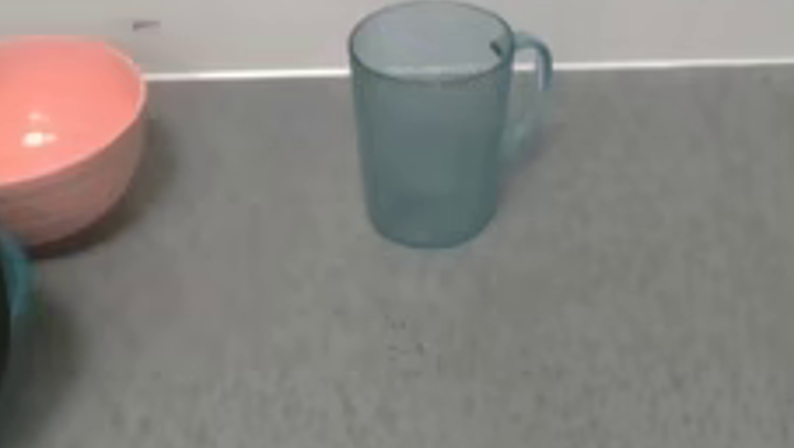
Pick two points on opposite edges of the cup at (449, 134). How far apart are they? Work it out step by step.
Physical span ≈ 13.1 cm
Edges: (449, 1), (449, 246)
Span in pixels = 246 - 1 = 245 px
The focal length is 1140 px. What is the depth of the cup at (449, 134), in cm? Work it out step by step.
Distance from the camera = focal length · physical span / span in pixels = 1140 · 13.1 / 245 = 61.0 cm
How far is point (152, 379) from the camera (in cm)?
56.6
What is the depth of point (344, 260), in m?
0.623
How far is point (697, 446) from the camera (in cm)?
51.4
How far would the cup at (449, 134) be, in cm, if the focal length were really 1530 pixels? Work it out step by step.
Distance from the camera = focal length · physical span / span in pixels = 1530 · 13.1 / 245 = 81.8 cm
